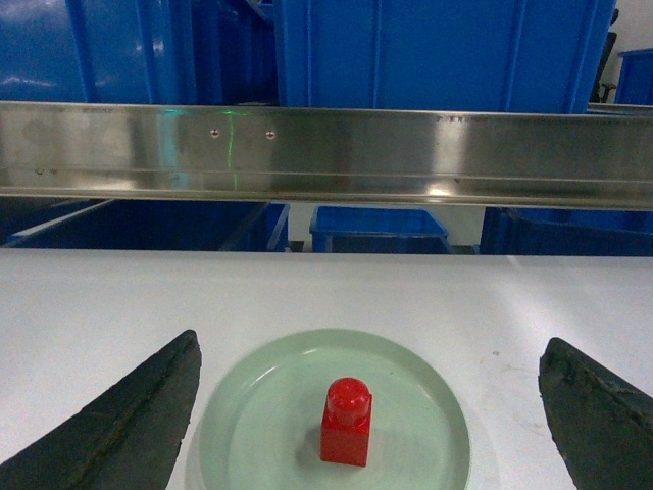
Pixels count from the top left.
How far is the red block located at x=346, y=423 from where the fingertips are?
18.1 centimeters.
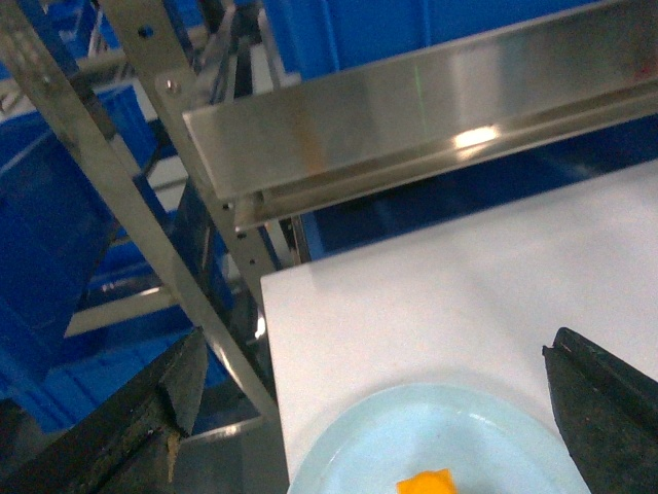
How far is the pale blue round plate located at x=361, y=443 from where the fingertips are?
20.4 centimeters.
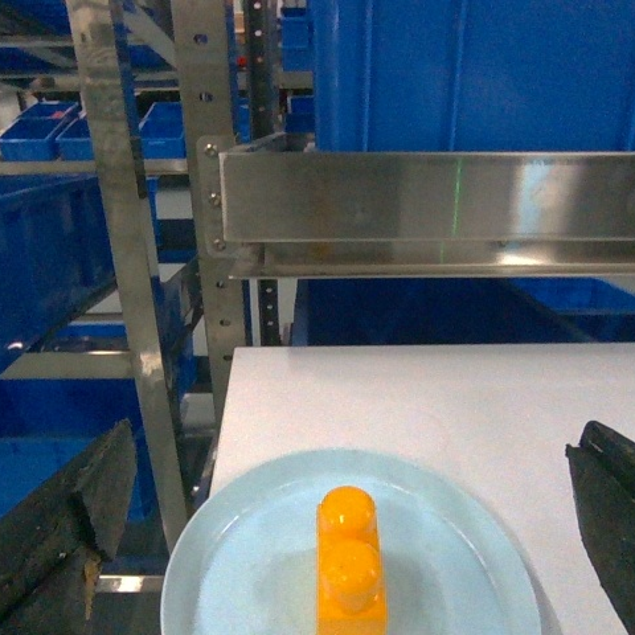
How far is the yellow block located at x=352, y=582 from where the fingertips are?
15.1 centimeters.
